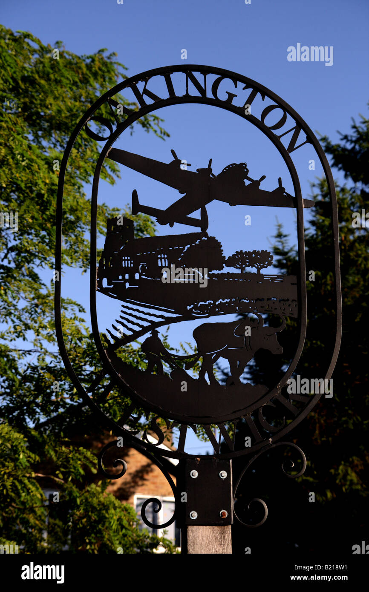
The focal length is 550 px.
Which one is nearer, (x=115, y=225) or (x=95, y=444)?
(x=115, y=225)

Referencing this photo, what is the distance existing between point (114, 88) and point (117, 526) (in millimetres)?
4948

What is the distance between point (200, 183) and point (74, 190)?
4.50m

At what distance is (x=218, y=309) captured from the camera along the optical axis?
95.8 inches

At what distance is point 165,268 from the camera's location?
2.44 metres

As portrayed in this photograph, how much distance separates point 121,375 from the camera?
240 centimetres

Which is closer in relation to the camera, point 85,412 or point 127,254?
point 127,254

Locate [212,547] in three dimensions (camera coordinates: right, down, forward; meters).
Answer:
(0.11, 1.02, 2.24)

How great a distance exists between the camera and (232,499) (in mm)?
2279

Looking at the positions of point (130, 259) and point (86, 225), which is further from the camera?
point (86, 225)

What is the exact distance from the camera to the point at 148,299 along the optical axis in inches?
96.0

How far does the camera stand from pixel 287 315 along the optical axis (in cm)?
249

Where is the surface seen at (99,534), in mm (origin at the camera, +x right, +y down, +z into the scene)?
(-924, 2583, 5980)

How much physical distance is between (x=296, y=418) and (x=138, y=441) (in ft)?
2.25

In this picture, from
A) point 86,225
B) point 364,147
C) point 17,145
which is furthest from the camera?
point 364,147

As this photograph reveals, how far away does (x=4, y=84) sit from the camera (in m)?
6.25

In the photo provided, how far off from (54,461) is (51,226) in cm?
263

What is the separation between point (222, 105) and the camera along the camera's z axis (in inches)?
106

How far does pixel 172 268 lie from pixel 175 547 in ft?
19.1

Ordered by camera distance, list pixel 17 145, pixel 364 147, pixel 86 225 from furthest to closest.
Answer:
pixel 364 147
pixel 86 225
pixel 17 145

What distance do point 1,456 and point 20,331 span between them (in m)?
1.56

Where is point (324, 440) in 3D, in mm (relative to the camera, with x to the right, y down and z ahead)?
(2003, 2070, 7938)
